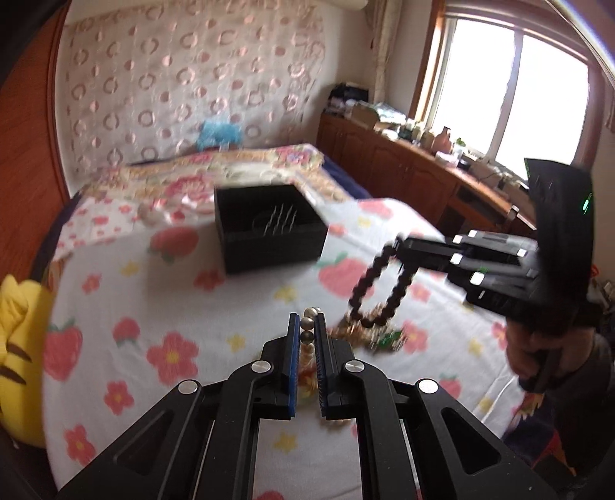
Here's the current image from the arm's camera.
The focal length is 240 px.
Tell me the depth offset from point [168, 354] to point [352, 96].
Answer: 156.2 cm.
How distant is point [286, 317] from point [168, 354]?
Answer: 13.0 cm.
How far is point [447, 441] from where the picture was taken?
Answer: 4.1 cm.
From the camera, how far is point [357, 139]?
Answer: 171.9 cm.
